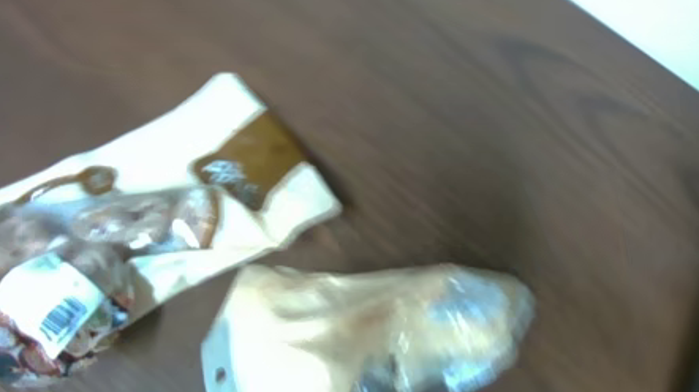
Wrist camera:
Q: How wide is the small white label seen at <46, 294>, so I know how far to open the claw?
(A) 0.07 meters
(B) 0.05 meters
A: B
Q: What distance separates the small white label seen at <46, 294> from the camera?
(A) 0.15 meters
(B) 0.26 meters
A: B
